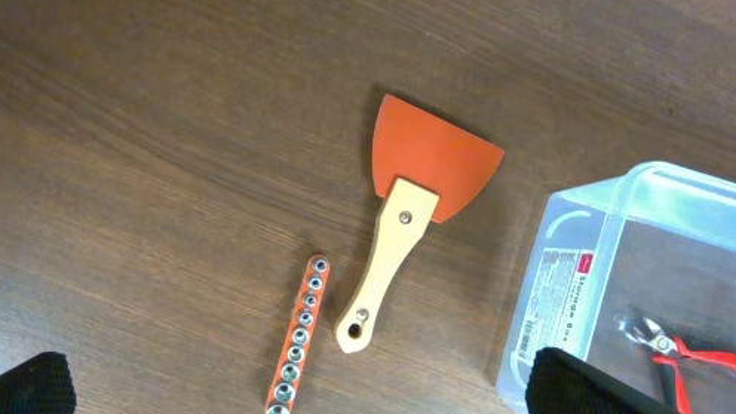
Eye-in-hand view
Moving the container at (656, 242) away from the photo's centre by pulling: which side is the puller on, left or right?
right
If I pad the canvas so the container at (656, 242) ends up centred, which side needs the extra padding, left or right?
right
